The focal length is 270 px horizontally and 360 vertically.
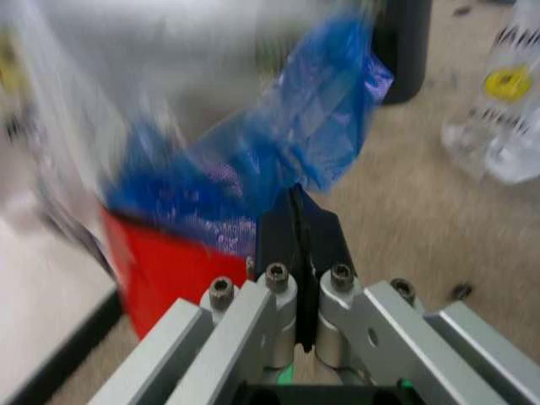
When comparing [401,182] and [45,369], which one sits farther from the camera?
[401,182]

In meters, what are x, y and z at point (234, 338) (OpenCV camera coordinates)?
(-0.009, 0.024, 0.066)

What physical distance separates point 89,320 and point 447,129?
788 mm

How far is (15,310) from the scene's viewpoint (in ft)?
1.297

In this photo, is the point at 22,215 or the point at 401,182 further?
the point at 401,182

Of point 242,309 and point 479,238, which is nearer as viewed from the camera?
point 242,309

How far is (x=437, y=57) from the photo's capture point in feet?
2.882

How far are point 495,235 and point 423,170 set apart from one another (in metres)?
0.170

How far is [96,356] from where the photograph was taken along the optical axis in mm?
481

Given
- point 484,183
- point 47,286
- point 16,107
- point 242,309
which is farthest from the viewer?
point 484,183

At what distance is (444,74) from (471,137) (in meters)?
0.333

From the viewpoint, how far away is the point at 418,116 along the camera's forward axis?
70.9 centimetres

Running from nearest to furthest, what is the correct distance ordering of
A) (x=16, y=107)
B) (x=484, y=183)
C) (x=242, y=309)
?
(x=242, y=309) < (x=16, y=107) < (x=484, y=183)

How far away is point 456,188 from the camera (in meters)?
0.535

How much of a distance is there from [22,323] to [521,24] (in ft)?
3.101

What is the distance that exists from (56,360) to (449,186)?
0.748 m

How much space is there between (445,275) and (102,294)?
0.581 m

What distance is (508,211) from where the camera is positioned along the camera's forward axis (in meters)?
0.475

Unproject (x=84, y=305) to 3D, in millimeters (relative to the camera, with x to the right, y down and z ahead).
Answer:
(-320, 133, 467)

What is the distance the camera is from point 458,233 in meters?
0.473

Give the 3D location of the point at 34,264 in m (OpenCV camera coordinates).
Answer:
(-0.350, 0.068, 0.401)

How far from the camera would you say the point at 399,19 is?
67.9 centimetres

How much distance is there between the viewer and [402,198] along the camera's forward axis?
1.818 feet
